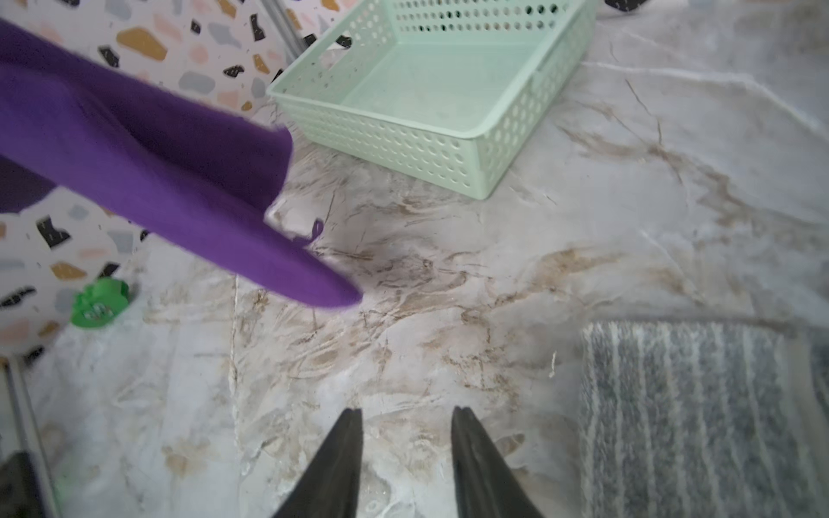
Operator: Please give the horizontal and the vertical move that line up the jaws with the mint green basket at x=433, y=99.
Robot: Right: 3.0 cm and up: 9.0 cm.
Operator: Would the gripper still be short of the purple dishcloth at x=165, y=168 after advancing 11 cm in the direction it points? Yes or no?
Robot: No.
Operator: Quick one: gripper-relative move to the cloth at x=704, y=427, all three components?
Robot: Right: 15.0 cm, down: 5.0 cm and forward: 3.4 cm.
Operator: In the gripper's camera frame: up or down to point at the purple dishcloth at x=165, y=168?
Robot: Up.
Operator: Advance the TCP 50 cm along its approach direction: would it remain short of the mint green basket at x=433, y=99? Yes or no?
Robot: No.
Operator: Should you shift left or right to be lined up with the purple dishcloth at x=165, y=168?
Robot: Left.
